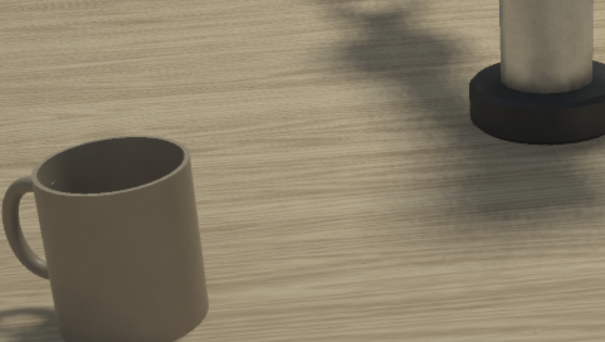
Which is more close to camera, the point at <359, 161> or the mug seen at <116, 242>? mug seen at <116, 242>
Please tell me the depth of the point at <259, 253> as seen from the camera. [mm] 792
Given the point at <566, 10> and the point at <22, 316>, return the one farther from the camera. point at <566, 10>
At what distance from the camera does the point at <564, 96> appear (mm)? 919
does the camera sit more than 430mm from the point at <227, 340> Yep
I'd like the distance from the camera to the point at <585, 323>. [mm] 671
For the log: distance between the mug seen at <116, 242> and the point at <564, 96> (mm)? 413
